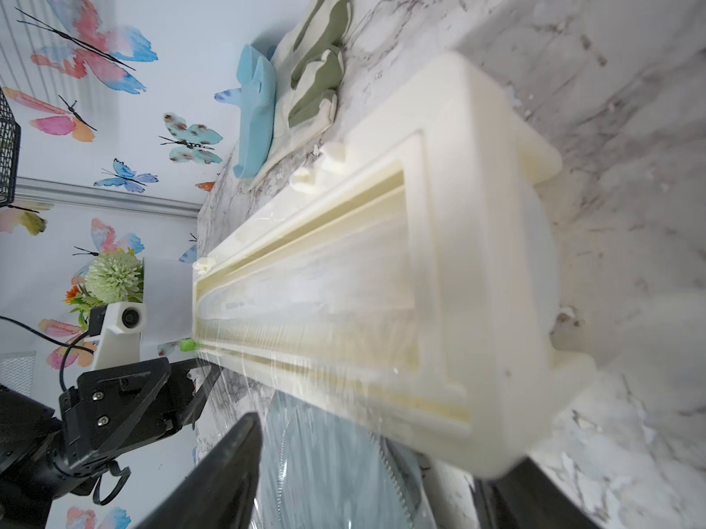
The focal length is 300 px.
How far away from the viewer does pixel (657, 497) sit (cm)? Number only.

9.3

What's the front-to-back distance from pixel (46, 22) to pixel (69, 215), relative to the camera (cm)? Number only.

32.5

Please tell me whether pixel (483, 447) or pixel (495, 67) is farther from the camera.

pixel (495, 67)

